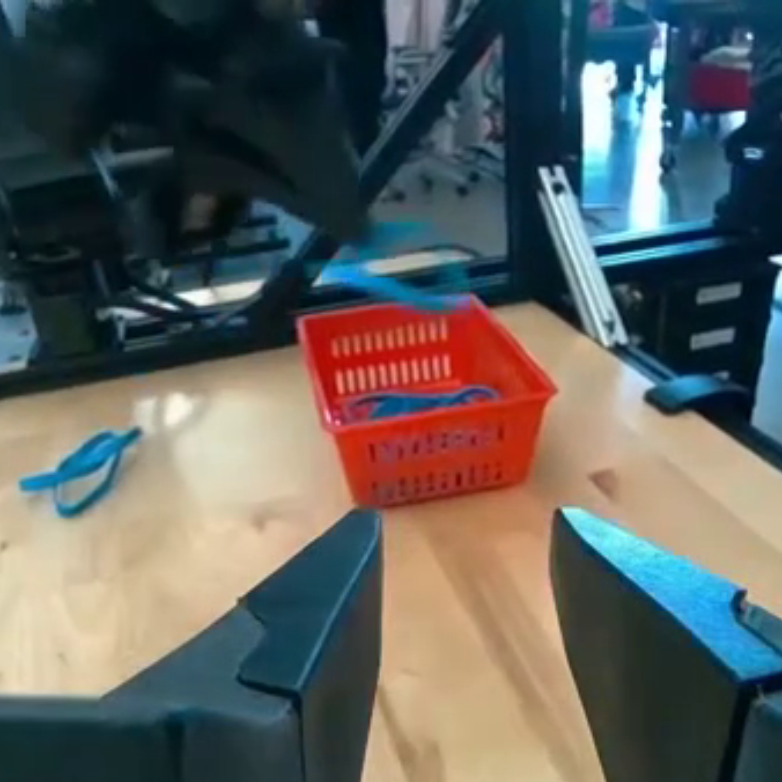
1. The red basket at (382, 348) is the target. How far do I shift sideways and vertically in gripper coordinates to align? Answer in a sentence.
It's 2 centimeters left and 6 centimeters down.
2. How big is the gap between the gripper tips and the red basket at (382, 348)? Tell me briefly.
approx 38 centimeters
